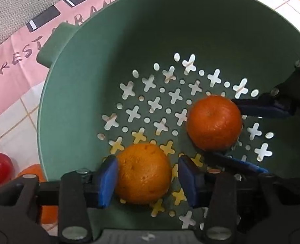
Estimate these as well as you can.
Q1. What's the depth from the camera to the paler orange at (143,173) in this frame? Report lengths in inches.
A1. The depth is 6.2 in.

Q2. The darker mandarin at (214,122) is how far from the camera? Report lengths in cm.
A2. Roughly 17.2 cm from the viewpoint.

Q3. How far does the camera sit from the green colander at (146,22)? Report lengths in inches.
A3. Its depth is about 6.9 in.

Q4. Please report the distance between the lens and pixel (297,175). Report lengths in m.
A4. About 0.158 m from the camera.

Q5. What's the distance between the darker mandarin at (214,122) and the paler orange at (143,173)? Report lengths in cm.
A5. It's about 6.2 cm.

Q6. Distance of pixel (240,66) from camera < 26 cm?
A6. yes

